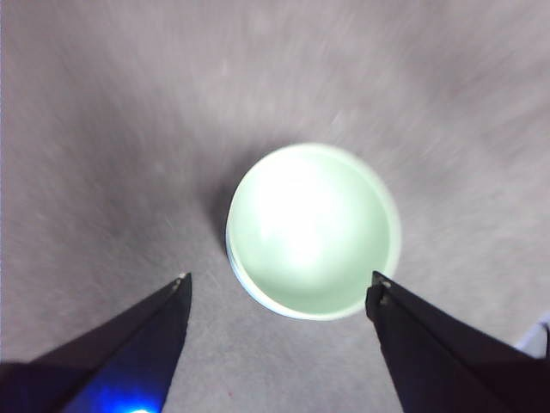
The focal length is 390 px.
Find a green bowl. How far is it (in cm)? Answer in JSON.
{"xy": [314, 225], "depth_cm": 38.1}
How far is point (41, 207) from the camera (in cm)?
34.9
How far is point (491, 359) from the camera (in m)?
0.077
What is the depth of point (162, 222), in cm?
36.6
